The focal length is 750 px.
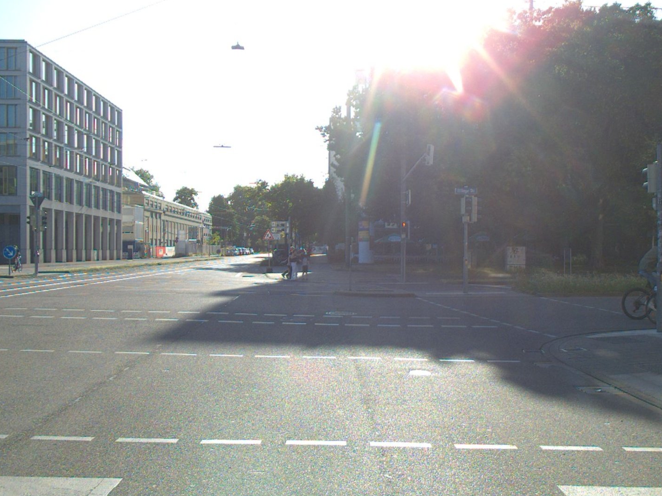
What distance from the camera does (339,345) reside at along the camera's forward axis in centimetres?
1260

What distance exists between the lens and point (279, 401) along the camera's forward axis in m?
7.93

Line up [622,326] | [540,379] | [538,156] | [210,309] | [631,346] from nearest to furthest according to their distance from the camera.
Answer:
1. [540,379]
2. [631,346]
3. [622,326]
4. [210,309]
5. [538,156]

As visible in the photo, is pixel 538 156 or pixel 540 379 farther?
pixel 538 156

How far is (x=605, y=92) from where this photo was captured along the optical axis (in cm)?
4151

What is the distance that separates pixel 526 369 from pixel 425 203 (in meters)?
34.6

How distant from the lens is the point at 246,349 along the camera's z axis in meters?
11.9

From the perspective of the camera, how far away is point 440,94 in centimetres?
4410

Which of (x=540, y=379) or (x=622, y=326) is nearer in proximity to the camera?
(x=540, y=379)

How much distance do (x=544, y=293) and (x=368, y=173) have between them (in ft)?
76.8

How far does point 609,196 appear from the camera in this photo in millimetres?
42554

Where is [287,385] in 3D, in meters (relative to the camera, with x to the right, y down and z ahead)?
(-0.51, 1.56, 8.91)

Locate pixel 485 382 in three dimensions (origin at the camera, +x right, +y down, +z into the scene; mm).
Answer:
(1964, 1631, 9526)

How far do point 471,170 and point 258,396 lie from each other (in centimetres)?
3596

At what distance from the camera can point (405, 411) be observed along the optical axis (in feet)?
24.5

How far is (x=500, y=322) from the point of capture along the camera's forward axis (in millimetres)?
17109

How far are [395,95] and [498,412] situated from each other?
47186mm

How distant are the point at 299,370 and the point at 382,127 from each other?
128 ft

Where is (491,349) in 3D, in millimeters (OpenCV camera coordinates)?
(2712, 1631, 12660)

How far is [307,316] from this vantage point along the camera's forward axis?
17887 mm

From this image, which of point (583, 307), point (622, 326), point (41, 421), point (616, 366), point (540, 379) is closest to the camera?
point (41, 421)

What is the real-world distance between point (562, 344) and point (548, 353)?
3.13 ft

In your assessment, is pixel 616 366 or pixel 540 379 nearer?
pixel 540 379
